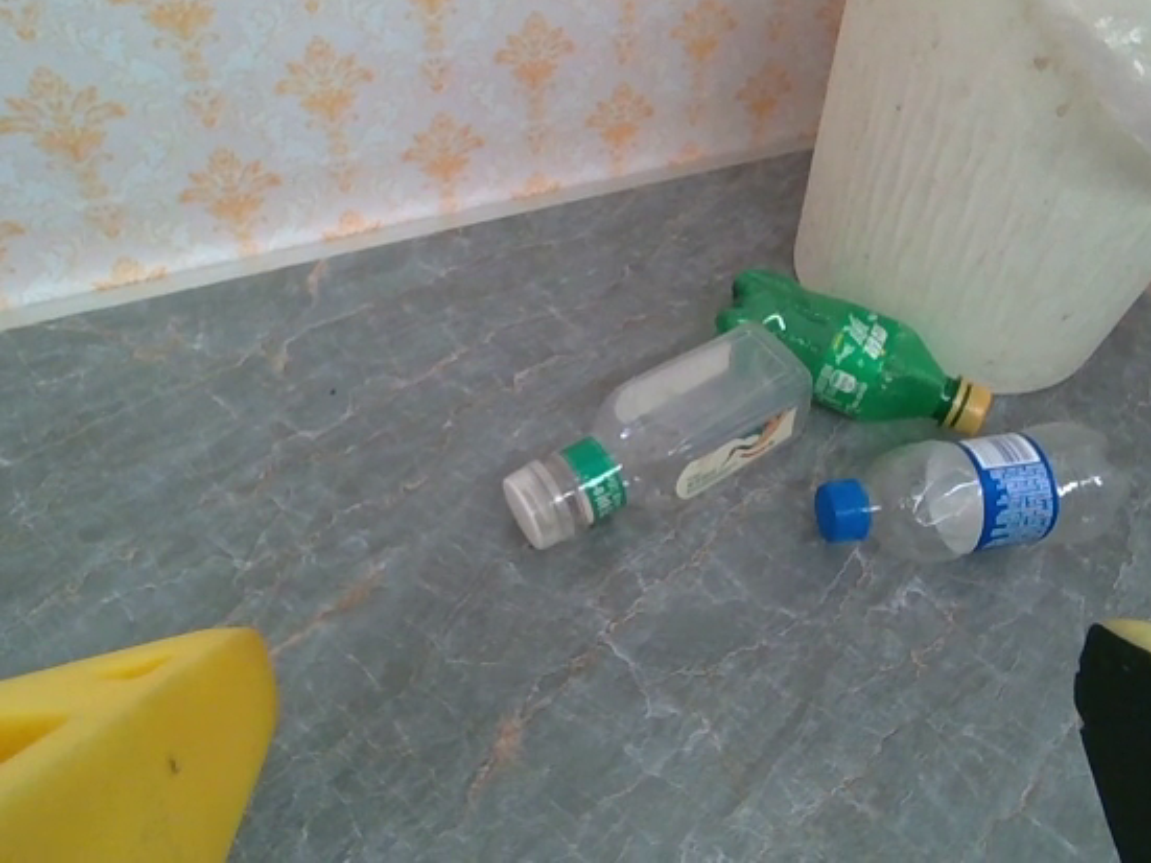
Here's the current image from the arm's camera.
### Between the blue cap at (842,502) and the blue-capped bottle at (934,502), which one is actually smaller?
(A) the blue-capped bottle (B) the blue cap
B

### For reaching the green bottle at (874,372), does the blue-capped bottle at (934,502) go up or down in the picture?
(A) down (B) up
B

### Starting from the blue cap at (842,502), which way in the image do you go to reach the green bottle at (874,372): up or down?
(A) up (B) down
A

